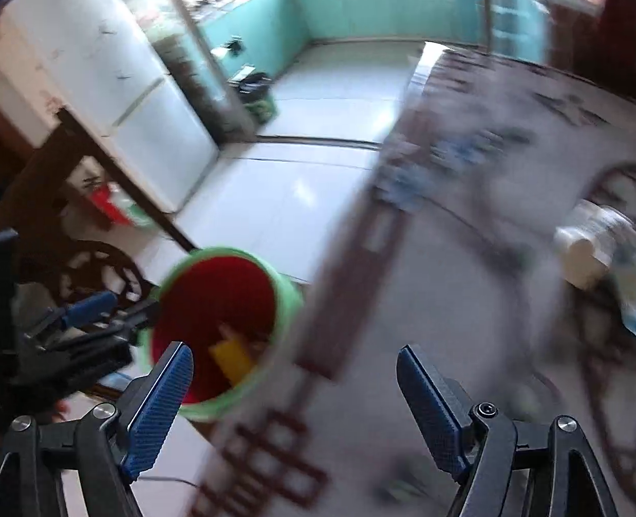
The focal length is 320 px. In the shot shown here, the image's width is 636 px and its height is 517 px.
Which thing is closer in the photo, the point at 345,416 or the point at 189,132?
the point at 345,416

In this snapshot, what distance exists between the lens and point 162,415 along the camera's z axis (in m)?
0.079

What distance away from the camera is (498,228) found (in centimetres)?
26.5

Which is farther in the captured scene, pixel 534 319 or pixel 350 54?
pixel 350 54

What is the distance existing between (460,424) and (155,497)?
4.329 ft

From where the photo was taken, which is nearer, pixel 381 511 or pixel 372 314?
pixel 381 511

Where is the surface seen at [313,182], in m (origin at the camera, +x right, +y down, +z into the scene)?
(-0.018, -0.356, 1.440)

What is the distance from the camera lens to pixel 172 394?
8.9cm

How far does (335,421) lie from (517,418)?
5.68 inches

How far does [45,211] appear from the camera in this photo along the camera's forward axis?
355mm

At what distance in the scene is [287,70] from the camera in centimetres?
218.4

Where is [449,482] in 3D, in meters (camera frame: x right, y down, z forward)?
(0.100, 0.162, 0.172)

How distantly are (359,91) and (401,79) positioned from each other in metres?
0.294

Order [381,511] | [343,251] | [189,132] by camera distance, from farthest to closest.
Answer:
[189,132] > [343,251] > [381,511]

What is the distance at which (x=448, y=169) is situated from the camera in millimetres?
314

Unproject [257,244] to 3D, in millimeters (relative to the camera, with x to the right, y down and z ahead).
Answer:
(-261, -61, 1333)

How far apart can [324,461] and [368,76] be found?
2.156 meters

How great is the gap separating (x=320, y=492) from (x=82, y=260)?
494 millimetres

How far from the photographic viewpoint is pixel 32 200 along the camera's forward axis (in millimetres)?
332

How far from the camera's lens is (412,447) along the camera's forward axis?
19.5 centimetres

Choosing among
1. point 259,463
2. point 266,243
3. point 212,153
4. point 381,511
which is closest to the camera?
point 381,511

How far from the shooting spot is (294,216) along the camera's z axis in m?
1.358

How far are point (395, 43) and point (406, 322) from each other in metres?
2.583
